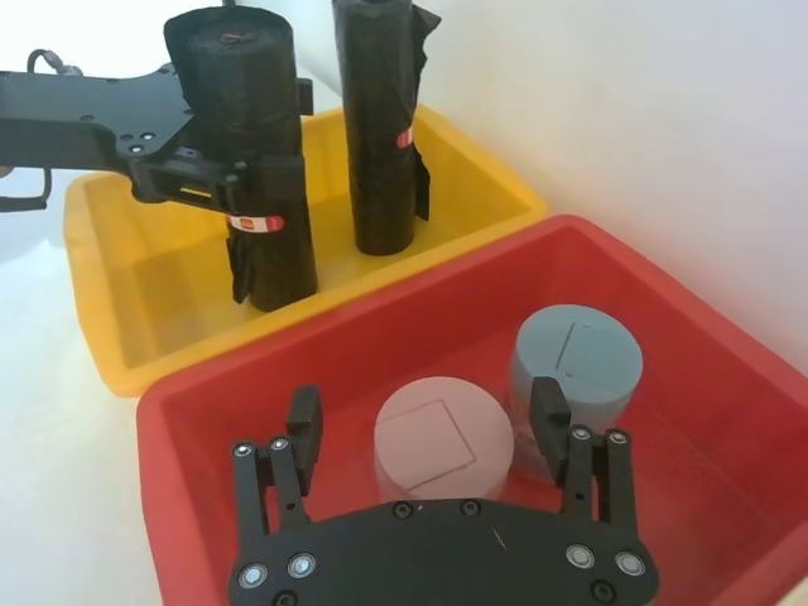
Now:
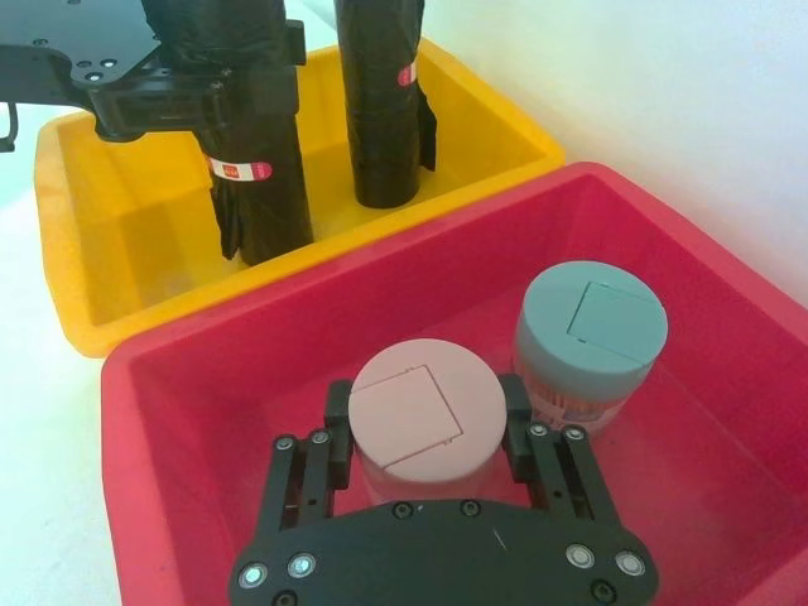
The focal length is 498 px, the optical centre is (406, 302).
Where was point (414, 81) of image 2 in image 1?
[411, 143]
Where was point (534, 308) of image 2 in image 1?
[526, 347]
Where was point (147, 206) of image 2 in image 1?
[159, 254]
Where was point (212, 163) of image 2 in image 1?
[230, 216]
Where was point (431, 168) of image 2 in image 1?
[425, 218]
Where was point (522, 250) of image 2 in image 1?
[511, 294]
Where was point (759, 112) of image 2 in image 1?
[712, 174]
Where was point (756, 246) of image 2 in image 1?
[719, 288]
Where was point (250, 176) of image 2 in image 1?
[264, 228]
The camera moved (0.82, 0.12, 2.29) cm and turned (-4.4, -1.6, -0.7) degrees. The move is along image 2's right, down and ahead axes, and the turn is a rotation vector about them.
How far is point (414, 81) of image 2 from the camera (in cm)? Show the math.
In image 1: (411, 143)
Lens distortion: small
With the camera's turn undone = (411, 143) rotated by (4.4, 1.6, 0.7) degrees = (427, 100)
Shift in y = 100 - 81 = 19 px
Pixels from centre = 100 - 302 = -202 px
Depth = (focal length × move down - pixels from centre × move ahead) / shift = (498 × 0.12 - (-202) × 2.29) / 19 = (59.76 - (-462.58)) / 19 = 522.34 / 19 = 27.5 cm
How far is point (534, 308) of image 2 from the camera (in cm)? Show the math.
In image 1: (526, 347)
Lens distortion: small
With the camera's turn undone = (526, 347) rotated by (4.4, 1.6, 0.7) degrees = (540, 310)
Shift in x = 540 - 534 = 6 px, too small to triangulate
Depth ≈ 17.1 cm
